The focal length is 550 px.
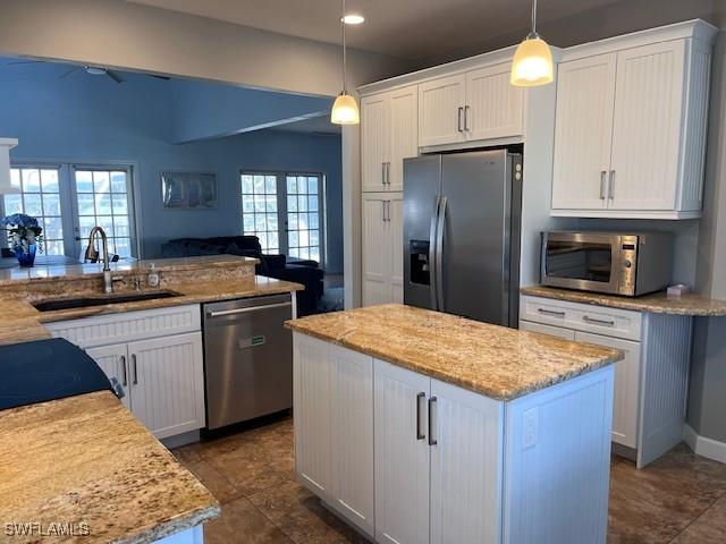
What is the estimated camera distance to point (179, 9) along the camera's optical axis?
3.42 metres

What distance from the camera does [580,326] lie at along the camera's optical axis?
309cm

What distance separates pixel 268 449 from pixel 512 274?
1790 mm

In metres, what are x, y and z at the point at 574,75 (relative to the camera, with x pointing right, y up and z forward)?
(1.25, 1.16, 3.23)

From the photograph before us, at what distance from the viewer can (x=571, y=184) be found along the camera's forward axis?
332 cm

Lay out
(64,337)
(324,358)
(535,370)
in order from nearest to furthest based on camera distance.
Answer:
(535,370), (324,358), (64,337)

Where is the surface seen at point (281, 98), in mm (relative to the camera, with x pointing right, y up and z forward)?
(-873, 1874, 5875)

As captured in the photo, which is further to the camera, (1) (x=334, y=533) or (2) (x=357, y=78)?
(2) (x=357, y=78)

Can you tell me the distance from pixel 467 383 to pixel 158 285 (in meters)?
2.60

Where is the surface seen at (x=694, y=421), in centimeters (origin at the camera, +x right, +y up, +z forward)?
(192, -86, 316)

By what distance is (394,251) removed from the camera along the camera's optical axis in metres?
4.20

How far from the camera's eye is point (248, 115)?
6.60 meters

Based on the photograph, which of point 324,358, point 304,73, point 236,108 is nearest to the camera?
point 324,358

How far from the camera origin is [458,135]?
12.0 feet

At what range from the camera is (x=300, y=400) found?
2480 mm

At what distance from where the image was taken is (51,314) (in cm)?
271

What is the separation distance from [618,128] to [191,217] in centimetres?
733

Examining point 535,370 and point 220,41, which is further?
point 220,41

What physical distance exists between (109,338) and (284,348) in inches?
41.5

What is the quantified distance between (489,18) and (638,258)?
6.27ft

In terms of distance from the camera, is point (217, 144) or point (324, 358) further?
point (217, 144)

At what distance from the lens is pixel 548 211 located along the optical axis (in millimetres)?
3439

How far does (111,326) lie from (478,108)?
2.54 m
